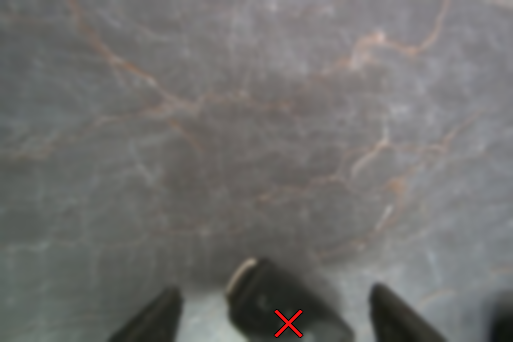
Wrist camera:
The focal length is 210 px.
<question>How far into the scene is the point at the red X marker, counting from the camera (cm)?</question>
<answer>From the lens, the point at the red X marker is about 9.7 cm away.</answer>
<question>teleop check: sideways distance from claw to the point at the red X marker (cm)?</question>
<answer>The lateral shift required before the jaws line up with the point at the red X marker is 0.6 cm to the right.</answer>
